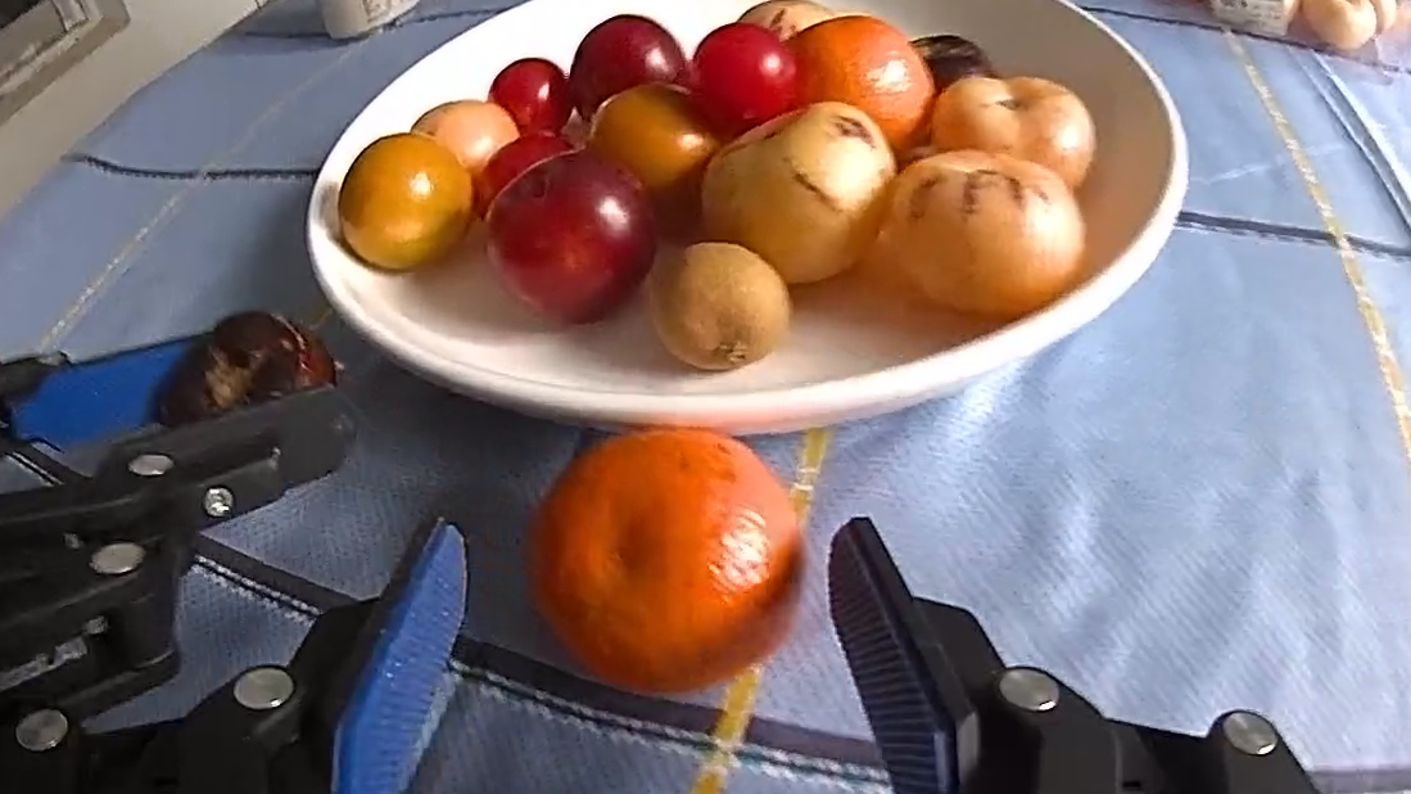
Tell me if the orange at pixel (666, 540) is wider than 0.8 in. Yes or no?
Yes
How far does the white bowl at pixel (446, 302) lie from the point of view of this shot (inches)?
Seen from the camera, the white bowl at pixel (446, 302) lies at a depth of 8.2 in.
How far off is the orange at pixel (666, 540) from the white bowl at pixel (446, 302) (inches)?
Taking depth into account, the white bowl at pixel (446, 302) and the orange at pixel (666, 540) are 4.6 in apart.
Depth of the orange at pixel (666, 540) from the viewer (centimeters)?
The orange at pixel (666, 540) appears at a camera distance of 11.4 cm.
